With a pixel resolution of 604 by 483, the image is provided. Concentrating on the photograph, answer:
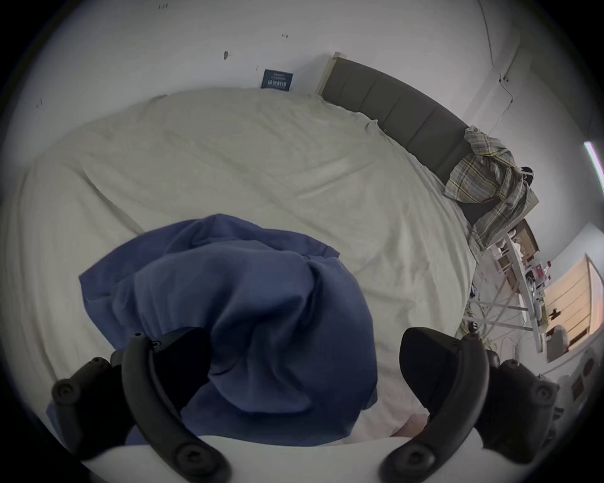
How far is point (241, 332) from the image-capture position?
86 mm

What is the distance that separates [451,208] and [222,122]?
2.479 feet

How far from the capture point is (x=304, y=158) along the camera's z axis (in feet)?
1.139

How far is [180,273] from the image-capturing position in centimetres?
9.3

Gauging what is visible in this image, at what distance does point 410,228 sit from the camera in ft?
1.153

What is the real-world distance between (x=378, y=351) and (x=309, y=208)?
226 millimetres

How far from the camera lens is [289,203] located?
0.871 ft

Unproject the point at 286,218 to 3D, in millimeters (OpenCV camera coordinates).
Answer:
(-22, -34, 248)

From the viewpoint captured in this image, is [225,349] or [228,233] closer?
[225,349]

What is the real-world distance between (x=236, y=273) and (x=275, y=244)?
9.8 centimetres

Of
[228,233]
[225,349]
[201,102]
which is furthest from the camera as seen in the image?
[201,102]

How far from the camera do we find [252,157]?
0.299m

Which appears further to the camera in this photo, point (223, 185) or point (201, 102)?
point (201, 102)

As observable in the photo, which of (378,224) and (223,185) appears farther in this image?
(378,224)

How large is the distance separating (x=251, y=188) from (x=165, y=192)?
5.11 inches

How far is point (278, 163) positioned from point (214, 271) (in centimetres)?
27.5

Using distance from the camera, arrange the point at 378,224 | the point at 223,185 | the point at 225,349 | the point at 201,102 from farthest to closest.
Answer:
the point at 201,102 > the point at 378,224 > the point at 223,185 > the point at 225,349

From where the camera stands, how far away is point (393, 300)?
9.21 inches

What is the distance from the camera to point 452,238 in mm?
405

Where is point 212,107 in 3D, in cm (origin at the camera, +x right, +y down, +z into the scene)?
(-26.9, -40.3, 39.5)

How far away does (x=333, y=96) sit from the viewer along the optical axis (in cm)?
76.5

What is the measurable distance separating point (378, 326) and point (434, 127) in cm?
73.4

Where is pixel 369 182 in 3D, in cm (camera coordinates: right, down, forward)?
(15.5, -13.8, 38.4)
